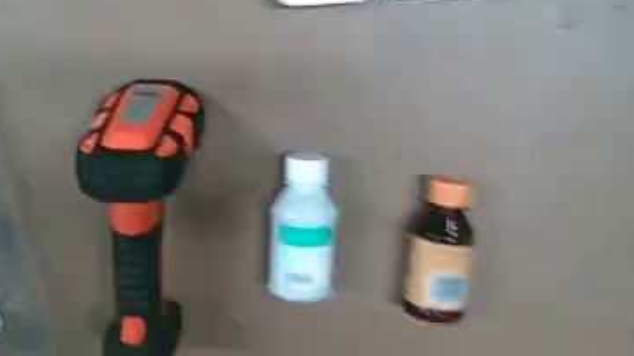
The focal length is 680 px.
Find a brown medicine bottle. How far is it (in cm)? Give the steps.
Pixel: (439, 238)
Endpoints: (436, 321), (445, 176)
Size in the image = sqrt((445 - 436)^2 + (321 - 176)^2) = 145 px
Real size: about 10.1 cm
Distance from the camera = focal length * real size / size in the image = 680 * 10.1 / 145 = 47.4 cm
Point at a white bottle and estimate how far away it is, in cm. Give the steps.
Pixel: (302, 235)
Endpoints: (301, 300), (307, 154)
Size in the image = sqrt((307 - 301)^2 + (300 - 154)^2) = 146 px
Real size: about 10.2 cm
Distance from the camera = focal length * real size / size in the image = 680 * 10.2 / 146 = 47.5 cm
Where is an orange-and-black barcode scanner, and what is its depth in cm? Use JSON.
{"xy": [145, 133], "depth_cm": 43.0}
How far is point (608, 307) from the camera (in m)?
0.510
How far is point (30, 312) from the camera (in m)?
0.540
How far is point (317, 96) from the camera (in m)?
0.492
